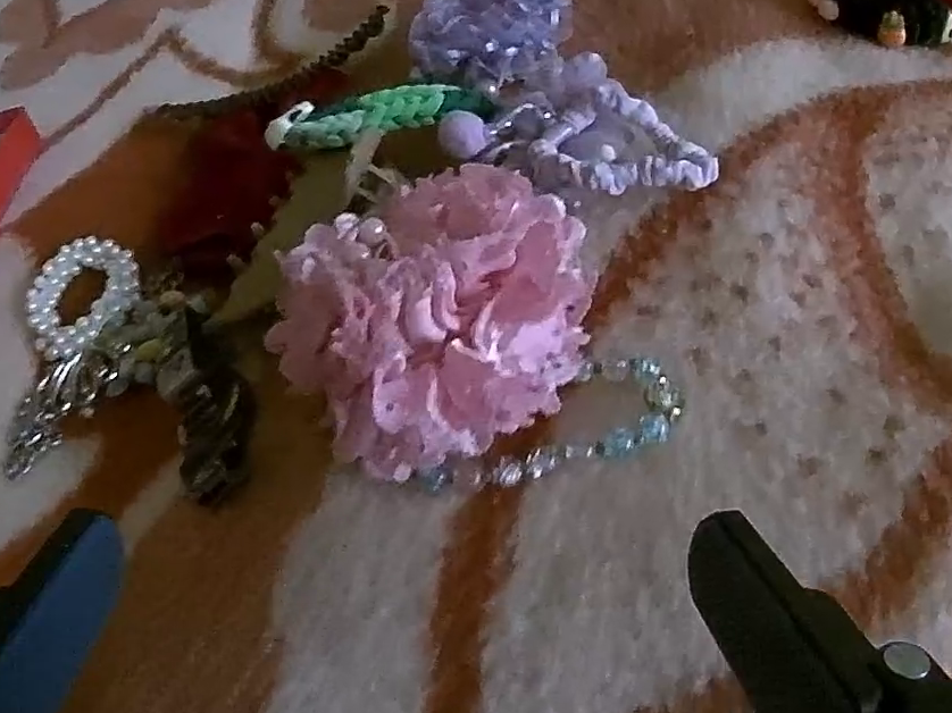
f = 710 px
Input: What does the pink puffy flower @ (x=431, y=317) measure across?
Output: 82 mm
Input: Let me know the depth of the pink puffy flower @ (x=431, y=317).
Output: 165 mm
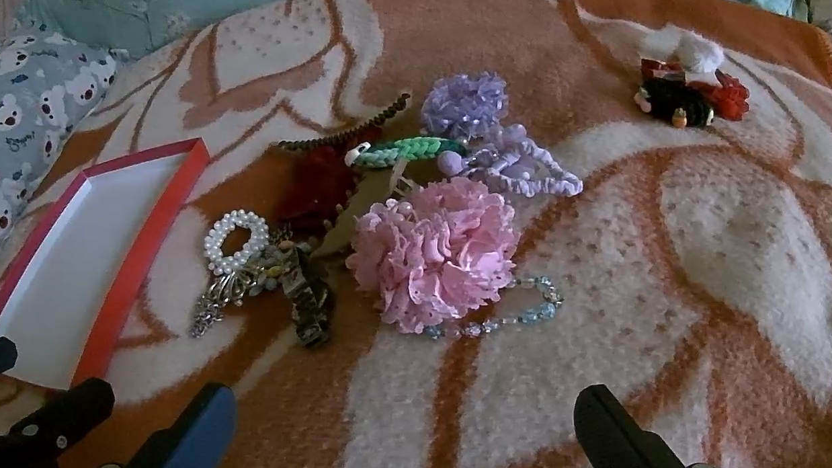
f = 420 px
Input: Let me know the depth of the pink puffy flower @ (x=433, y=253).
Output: 193 mm
